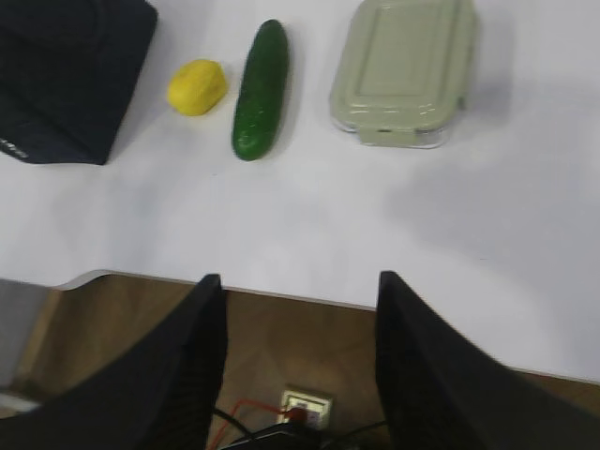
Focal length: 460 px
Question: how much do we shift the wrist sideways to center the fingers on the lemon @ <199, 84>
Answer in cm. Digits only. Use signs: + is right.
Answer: -9.4

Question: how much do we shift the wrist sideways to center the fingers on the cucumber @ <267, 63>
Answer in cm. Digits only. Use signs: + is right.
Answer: -2.2

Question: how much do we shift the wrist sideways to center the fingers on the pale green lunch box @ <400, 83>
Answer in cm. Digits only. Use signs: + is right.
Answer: +8.5

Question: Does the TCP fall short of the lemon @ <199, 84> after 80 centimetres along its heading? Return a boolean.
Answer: False

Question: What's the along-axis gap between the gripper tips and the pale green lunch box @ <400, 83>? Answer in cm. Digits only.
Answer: 26.3

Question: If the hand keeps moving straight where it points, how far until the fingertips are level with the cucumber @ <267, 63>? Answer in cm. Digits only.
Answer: 37.1

